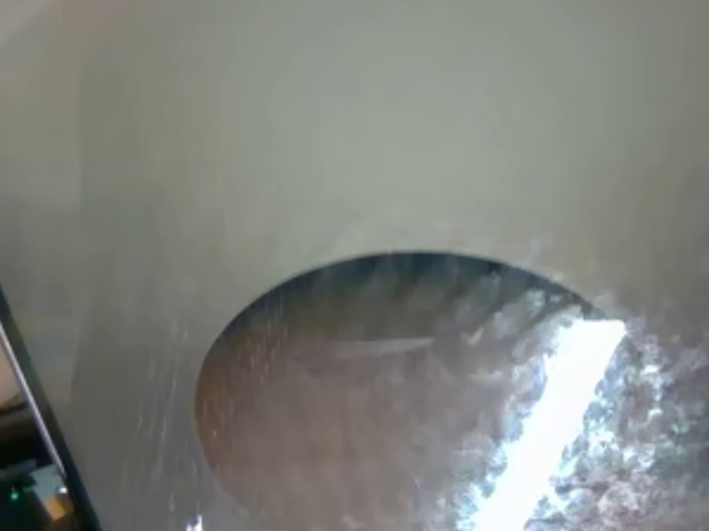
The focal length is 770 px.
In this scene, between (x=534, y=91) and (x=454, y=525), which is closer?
(x=534, y=91)

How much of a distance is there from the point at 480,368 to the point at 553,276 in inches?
0.50

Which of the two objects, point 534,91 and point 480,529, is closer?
point 534,91

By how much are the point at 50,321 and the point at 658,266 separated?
0.184 feet

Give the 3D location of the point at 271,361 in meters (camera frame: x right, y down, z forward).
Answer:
(-0.008, 0.009, 0.076)

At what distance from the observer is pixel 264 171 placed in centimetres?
6.6

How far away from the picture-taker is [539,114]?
6.0 cm

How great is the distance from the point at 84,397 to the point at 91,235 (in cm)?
1.9

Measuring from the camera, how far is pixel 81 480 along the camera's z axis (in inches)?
3.40

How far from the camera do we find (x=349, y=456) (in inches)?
3.22

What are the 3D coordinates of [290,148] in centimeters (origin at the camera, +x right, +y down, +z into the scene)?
(-0.5, -1.0, 6.4)

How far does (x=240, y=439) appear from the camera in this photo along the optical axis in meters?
0.082

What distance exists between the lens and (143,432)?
0.082 meters

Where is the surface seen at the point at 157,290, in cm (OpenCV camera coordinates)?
(-1.8, 0.2, 7.3)

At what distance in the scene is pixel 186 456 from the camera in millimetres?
84

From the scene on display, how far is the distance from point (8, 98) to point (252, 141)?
0.019 m

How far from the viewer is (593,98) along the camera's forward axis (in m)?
0.059

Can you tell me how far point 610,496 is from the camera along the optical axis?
8.1 cm

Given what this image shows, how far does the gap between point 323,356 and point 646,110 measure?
3.7 cm

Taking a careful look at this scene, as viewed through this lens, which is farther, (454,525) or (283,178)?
(454,525)

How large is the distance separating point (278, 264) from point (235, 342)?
10 millimetres
